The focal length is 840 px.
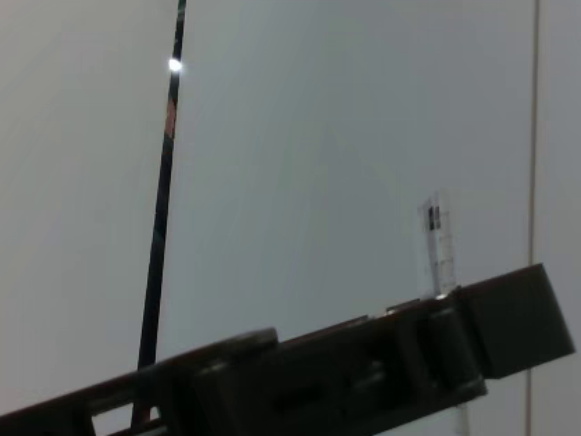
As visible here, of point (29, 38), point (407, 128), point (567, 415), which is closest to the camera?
point (567, 415)

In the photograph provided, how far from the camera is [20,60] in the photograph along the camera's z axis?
726mm

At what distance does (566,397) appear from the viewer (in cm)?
47.0

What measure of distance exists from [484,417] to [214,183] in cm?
34.7

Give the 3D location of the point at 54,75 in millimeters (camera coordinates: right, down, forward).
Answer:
(-212, -128, 748)

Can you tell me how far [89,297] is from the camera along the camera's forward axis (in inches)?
30.14

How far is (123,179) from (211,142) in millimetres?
94

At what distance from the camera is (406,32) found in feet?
1.965

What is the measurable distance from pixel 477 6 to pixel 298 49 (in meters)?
0.182

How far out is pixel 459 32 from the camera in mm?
561

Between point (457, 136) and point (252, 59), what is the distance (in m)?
0.255

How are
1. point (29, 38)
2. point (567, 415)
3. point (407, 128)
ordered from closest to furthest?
1. point (567, 415)
2. point (407, 128)
3. point (29, 38)

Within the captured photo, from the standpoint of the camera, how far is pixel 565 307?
1.563 feet

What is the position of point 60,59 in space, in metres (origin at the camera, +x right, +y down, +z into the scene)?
(-0.208, -0.144, 0.751)

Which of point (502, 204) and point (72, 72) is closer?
point (502, 204)

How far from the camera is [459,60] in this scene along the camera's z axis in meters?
0.558

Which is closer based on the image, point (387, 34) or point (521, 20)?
point (521, 20)

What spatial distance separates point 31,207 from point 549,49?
450 millimetres

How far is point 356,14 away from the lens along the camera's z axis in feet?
2.108

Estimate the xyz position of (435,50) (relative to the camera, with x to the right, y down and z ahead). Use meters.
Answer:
(0.098, -0.114, 0.576)

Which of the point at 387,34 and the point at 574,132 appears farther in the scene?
the point at 387,34

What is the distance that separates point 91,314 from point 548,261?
0.434 m

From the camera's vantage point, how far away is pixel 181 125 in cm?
82.1
